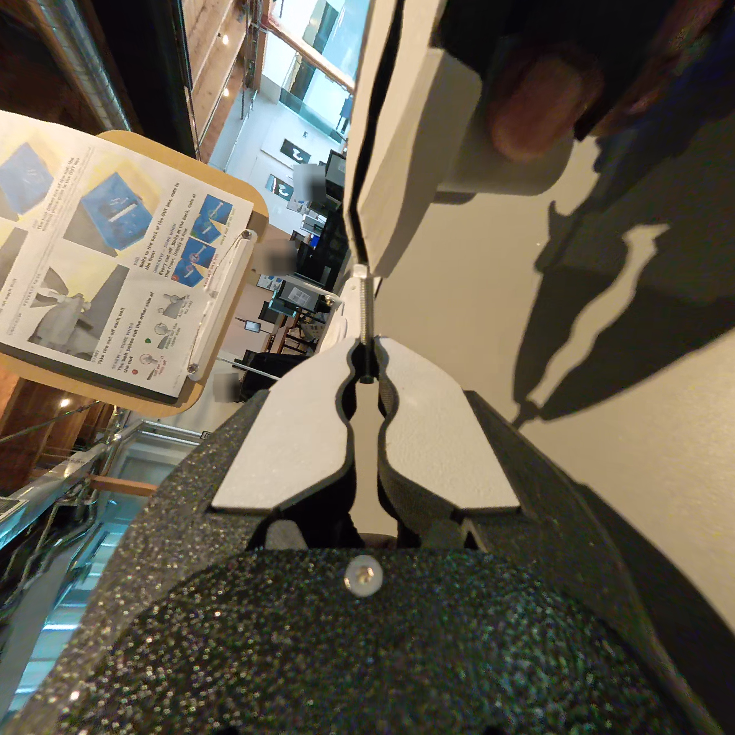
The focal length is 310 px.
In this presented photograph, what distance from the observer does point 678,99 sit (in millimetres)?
134

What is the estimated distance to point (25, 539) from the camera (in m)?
4.491

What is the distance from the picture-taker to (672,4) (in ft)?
0.232

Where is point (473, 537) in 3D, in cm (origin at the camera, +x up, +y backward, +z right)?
(-3.3, -6.0, 2.1)

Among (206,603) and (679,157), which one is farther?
(679,157)

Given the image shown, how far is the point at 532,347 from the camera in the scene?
155 millimetres

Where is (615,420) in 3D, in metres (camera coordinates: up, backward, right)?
(-0.019, -0.113, 0.091)

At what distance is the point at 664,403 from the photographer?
10.2 centimetres

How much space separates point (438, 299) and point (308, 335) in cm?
408.6

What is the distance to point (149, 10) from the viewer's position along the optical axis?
2.332 m

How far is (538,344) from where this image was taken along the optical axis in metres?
0.152

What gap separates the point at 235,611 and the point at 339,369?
71mm

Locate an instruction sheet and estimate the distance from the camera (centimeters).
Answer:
(119, 270), 38.9 centimeters

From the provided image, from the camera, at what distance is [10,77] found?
2.318 metres

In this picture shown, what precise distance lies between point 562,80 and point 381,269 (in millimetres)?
64

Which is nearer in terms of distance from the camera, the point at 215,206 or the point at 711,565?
the point at 711,565

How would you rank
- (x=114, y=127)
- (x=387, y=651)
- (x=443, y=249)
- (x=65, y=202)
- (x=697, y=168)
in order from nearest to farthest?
1. (x=387, y=651)
2. (x=697, y=168)
3. (x=443, y=249)
4. (x=65, y=202)
5. (x=114, y=127)

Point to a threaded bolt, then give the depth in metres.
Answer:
(366,306), 0.115 metres

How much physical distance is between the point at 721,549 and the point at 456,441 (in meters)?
0.076
